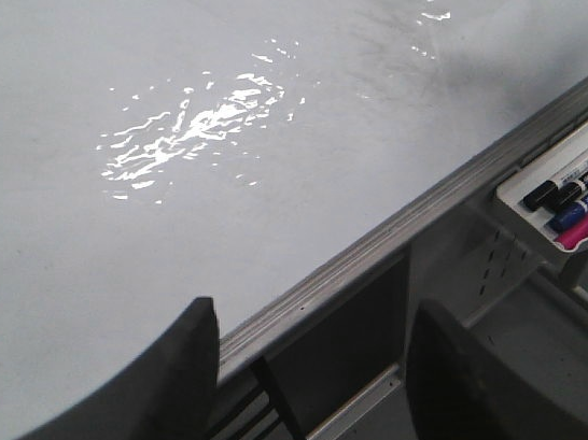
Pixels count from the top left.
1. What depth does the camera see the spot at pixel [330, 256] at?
Depth: 30.4 centimetres.
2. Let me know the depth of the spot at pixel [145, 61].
The spot at pixel [145, 61] sits about 25.1 centimetres away.
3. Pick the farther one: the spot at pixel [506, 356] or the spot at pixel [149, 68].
Farther: the spot at pixel [506, 356]
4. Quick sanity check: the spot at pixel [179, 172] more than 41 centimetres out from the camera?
no
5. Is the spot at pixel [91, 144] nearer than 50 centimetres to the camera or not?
yes
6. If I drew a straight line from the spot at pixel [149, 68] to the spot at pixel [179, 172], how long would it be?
5.2 centimetres or so.
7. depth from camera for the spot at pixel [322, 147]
29.3 centimetres or so.
